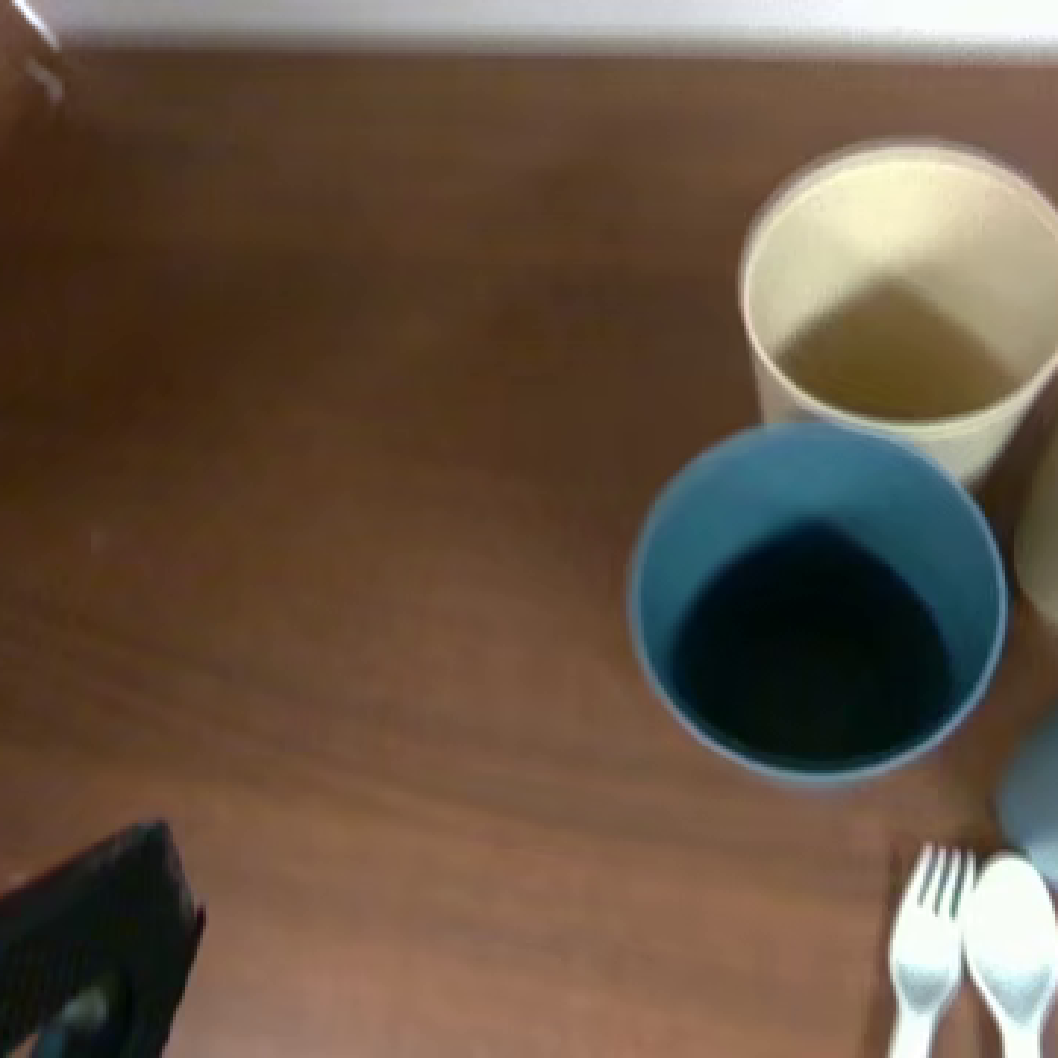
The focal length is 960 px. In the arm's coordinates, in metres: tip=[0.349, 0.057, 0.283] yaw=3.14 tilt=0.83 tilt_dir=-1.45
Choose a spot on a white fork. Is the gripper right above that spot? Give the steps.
White fork: at (927, 936)
Going straight down, the gripper lands at: (758, 891)
Error right in the picture ≈ 0.061 m
Error up in the picture ≈ -0.015 m
Picture right, in the arm's axes = (cos(yaw), sin(yaw)) = (cos(3.14), sin(3.14)) = (-1.000, 0.002)
Picture up, in the arm's axes = (-sin(yaw), cos(yaw)) = (-0.002, -1.000)
Move = error right × picture right + error up × picture up = 0.061 × (-1.000, 0.002) + (-0.015) × (-0.002, -1.000) = (-0.061, 0.015) m
Goal = tip + move = (0.349, 0.057) + (-0.061, 0.015) = (0.288, 0.072) m
Distance to move = √((-0.061)² + 0.015²) = 0.063 m
Lined up (within 0.02 m)? 0.063 ≥ 0.02, so no
